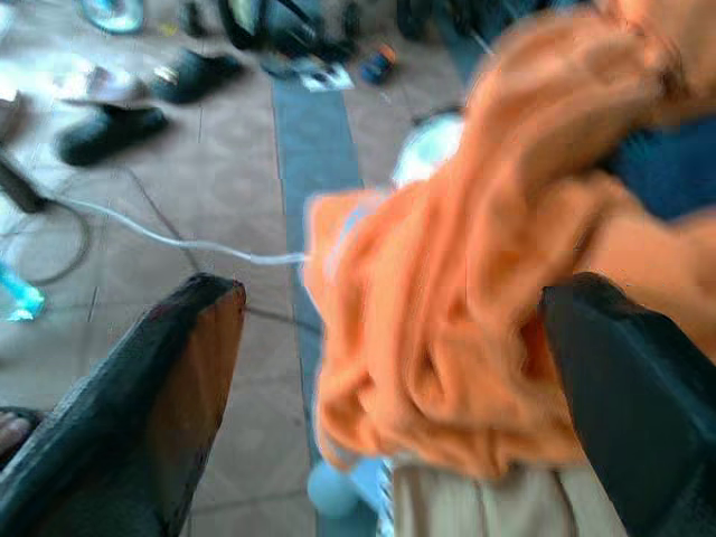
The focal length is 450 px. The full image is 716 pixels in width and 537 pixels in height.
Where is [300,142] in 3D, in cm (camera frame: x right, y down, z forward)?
(-12.7, -28.4, 106.4)

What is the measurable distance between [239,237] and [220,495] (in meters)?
0.481

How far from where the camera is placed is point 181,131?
1066 mm

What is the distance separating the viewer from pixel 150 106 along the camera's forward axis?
1.056m

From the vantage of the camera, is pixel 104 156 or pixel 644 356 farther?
pixel 104 156

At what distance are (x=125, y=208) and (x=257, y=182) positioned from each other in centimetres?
28.3

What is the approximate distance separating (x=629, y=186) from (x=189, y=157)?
1.028m

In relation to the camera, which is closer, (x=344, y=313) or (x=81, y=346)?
(x=344, y=313)

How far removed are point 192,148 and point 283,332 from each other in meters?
0.505

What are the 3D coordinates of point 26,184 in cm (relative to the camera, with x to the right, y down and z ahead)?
(-66.8, -16.2, 92.1)

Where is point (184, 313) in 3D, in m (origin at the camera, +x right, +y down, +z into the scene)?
(-0.028, 0.008, 0.073)

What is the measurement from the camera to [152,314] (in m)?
0.073

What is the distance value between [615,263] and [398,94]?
44.29 inches

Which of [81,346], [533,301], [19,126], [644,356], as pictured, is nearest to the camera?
[644,356]

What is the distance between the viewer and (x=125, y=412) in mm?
57

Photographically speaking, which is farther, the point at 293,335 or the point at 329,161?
the point at 329,161

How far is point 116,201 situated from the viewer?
3.188 feet

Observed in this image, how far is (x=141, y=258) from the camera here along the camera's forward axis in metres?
0.916

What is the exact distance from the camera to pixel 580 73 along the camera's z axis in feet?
0.538

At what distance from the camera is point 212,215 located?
965mm

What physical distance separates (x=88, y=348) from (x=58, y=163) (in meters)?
0.439

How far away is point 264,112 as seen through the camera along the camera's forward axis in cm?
110.8

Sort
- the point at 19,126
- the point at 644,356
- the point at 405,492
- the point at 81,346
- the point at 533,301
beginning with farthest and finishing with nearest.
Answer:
the point at 19,126 > the point at 81,346 > the point at 405,492 > the point at 533,301 > the point at 644,356
